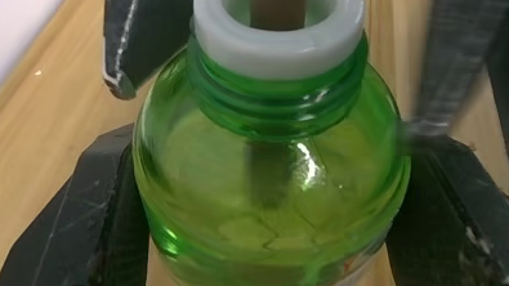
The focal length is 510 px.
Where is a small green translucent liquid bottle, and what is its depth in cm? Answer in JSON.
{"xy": [273, 171], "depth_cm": 6.6}
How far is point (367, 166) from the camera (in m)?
0.068
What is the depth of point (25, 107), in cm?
35.6
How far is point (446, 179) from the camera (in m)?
0.069
